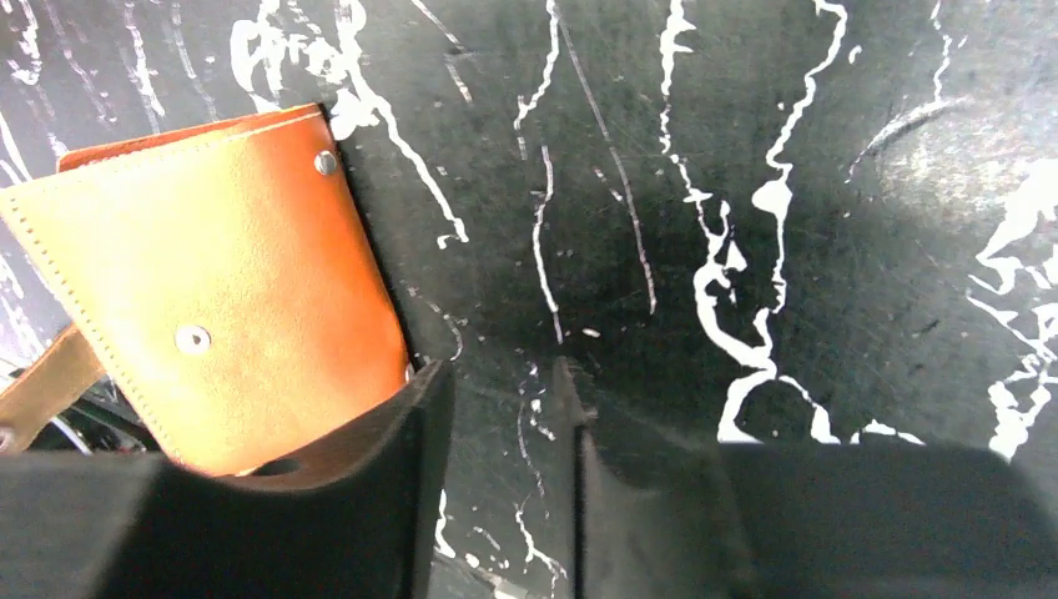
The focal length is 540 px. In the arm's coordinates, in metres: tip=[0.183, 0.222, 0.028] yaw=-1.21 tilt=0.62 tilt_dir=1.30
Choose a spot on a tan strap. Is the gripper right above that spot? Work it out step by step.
Tan strap: pixel (67, 371)
Where the gripper would land: (525, 345)
Gap right in the picture ≈ -0.112 m
Gap up in the picture ≈ -0.004 m
Picture right, in the arm's axes = (cos(yaw), sin(yaw)) = (cos(-1.21), sin(-1.21)) = (0.353, -0.936)
Picture up, in the arm's axes = (-sin(yaw), cos(yaw)) = (0.936, 0.353)
Move = gap right × picture right + gap up × picture up = -0.112 × (0.353, -0.936) + (-0.004) × (0.936, 0.353) = (-0.043, 0.103) m
Target = tip + move = (0.183, 0.222) + (-0.043, 0.103) = (0.140, 0.325) m
Distance to move = √((-0.043)² + 0.103²) = 0.112 m
Lined up (within 0.02 m)? 0.112 ≥ 0.02, so no
